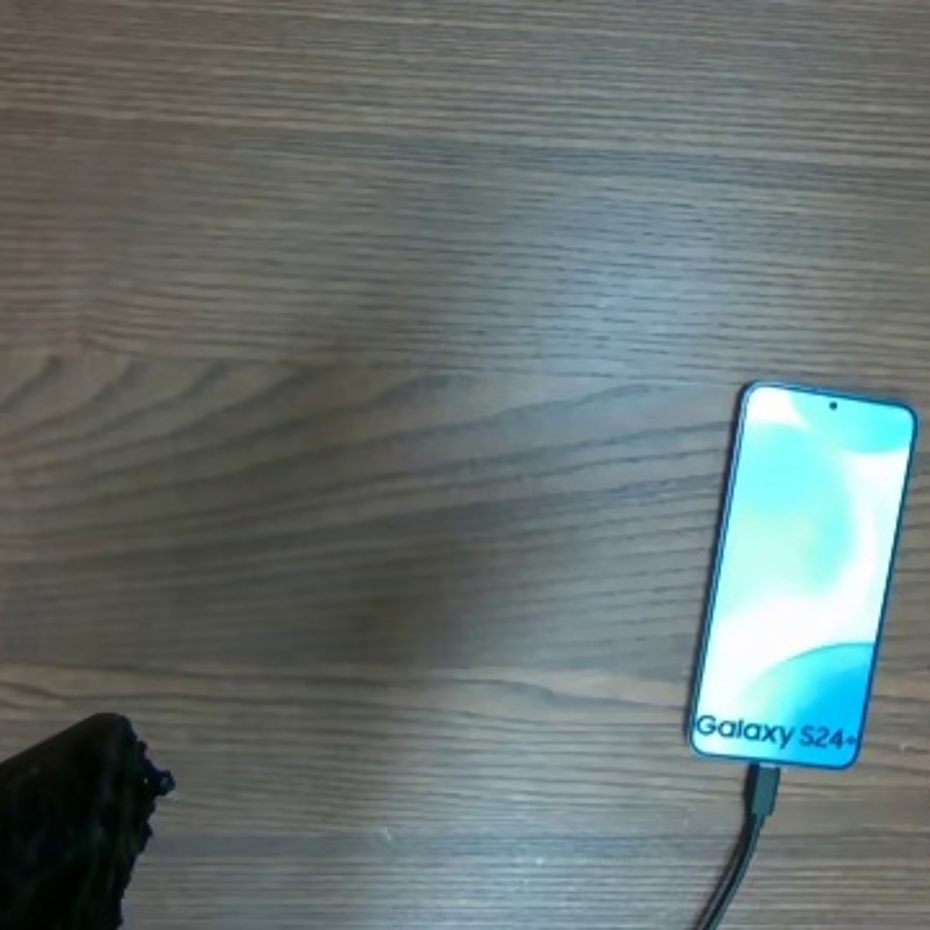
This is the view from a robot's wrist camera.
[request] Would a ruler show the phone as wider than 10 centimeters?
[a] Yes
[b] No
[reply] b
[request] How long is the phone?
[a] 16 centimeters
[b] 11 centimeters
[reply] a
